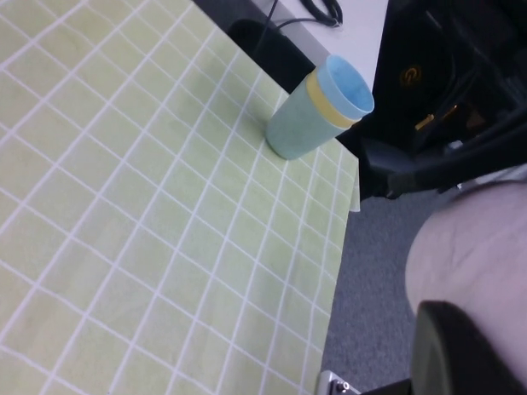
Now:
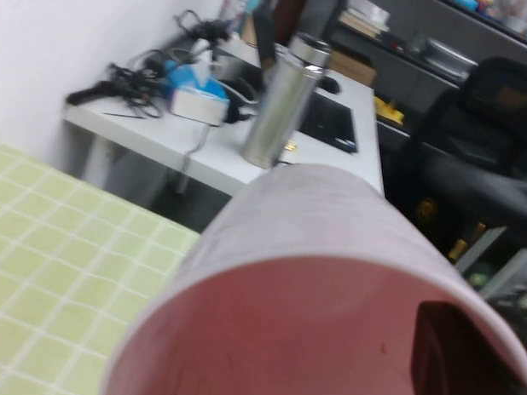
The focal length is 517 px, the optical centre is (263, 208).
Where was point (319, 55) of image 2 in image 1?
out of view
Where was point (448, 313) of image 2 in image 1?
on the gripper
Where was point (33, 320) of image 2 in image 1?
[67, 36]
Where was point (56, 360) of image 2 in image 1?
[88, 80]
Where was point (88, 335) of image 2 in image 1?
[117, 66]
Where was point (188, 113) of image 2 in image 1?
out of view
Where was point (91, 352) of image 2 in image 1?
[120, 83]
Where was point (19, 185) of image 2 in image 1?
out of view
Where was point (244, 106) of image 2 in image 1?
out of view
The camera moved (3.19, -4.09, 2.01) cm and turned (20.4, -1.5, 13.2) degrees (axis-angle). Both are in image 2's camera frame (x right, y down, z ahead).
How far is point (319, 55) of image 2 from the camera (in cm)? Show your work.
In image 1: out of view, so can't triangulate
Depth ≈ 81.2 cm
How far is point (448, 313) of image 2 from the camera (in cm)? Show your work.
In image 1: it moves with the camera, so can't triangulate
Depth ≈ 10.5 cm
